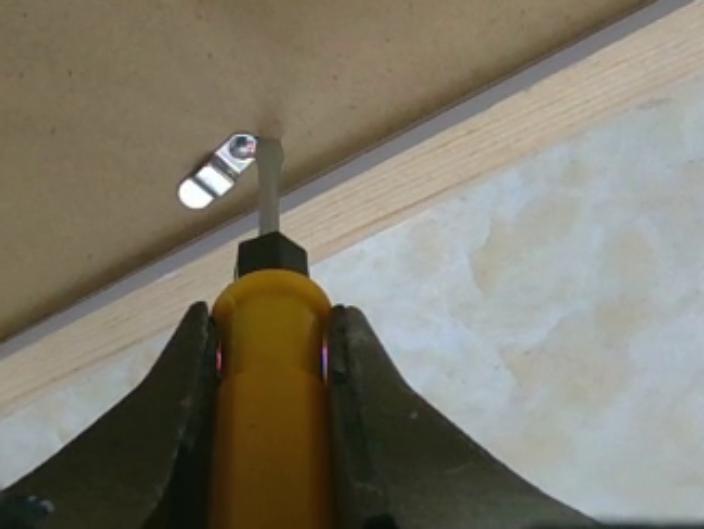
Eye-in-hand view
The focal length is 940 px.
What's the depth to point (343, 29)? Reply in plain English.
Relative to the camera, point (343, 29) sits at a depth of 0.189 metres.
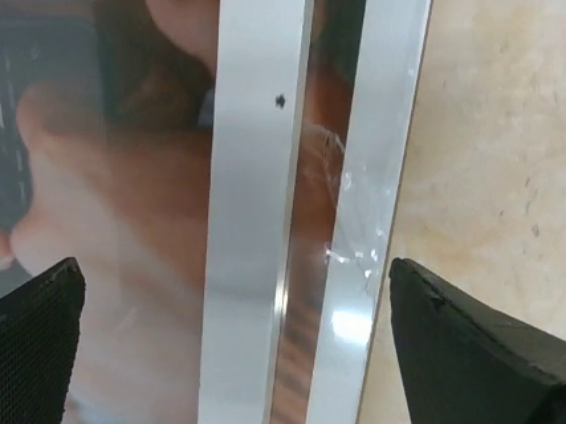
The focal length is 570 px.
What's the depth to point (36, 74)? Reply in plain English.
Relative to the camera, point (36, 74) sits at a depth of 0.171 metres.
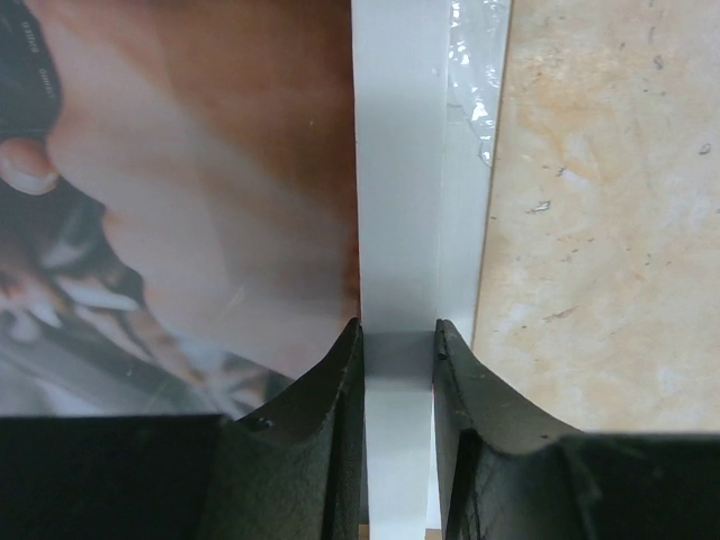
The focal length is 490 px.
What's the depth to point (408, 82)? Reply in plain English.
Relative to the camera, point (408, 82) sits at a depth of 0.104 metres.
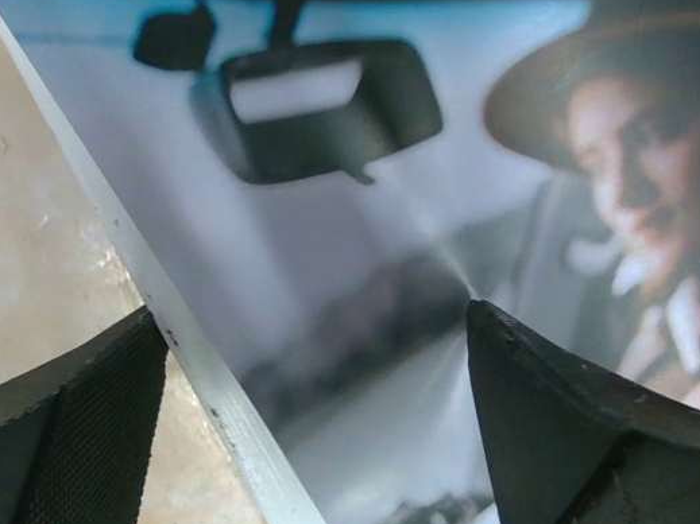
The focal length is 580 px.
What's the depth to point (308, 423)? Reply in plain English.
Relative to the camera, point (308, 423) sits at a depth of 0.153 metres.
